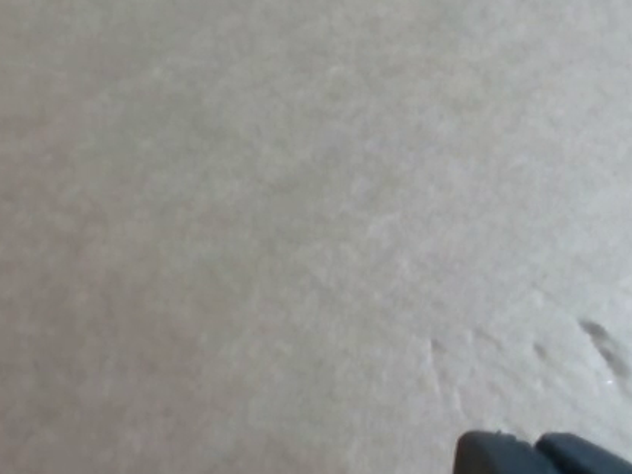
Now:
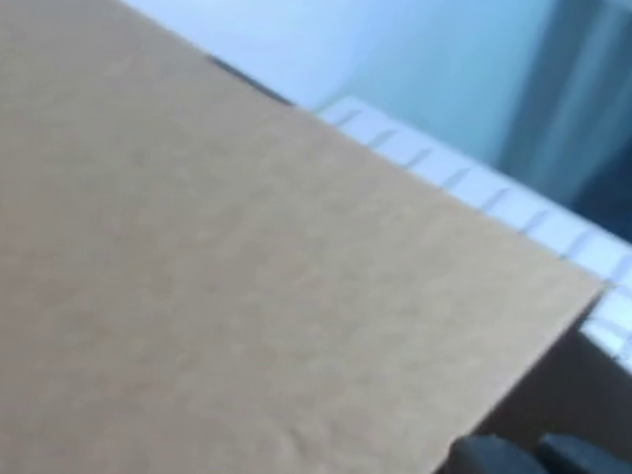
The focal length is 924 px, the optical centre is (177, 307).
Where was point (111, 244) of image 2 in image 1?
[183, 3]
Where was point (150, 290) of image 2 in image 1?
[261, 77]
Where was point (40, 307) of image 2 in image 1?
[75, 97]
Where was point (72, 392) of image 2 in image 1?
[158, 246]
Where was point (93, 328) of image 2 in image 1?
[178, 135]
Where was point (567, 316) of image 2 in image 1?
out of view
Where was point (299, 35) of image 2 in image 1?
out of view
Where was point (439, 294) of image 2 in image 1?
out of view
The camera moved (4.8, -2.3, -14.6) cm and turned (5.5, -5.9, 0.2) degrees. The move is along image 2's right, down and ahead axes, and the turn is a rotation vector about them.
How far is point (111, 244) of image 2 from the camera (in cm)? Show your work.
In image 1: (183, 3)
Lens distortion: small
Corrected for the turn = (183, 3) rotated by (-5.5, 5.9, -0.2) degrees = (276, 97)
Disparity in x = 276 - 111 = 165 px
Pixels from centre = 276 - 177 = 99 px
Depth = (focal length * move right - pixels from centre * move ahead) / disparity = (924 * 4.8 - 99 * (-14.6)) / 165 = (4435.2 - (-1445.4)) / 165 = 5880.6 / 165 = 35.6 cm
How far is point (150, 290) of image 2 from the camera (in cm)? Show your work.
In image 1: (261, 77)
Lens distortion: small
Corrected for the turn = (261, 77) rotated by (-5.5, 5.9, -0.2) degrees = (355, 166)
Disparity in x = 355 - 150 = 205 px
Pixels from centre = 355 - 177 = 178 px
Depth = (focal length * move right - pixels from centre * move ahead) / disparity = (924 * 4.8 - 178 * (-14.6)) / 205 = (4435.2 - (-2598.8)) / 205 = 7034 / 205 = 34.3 cm
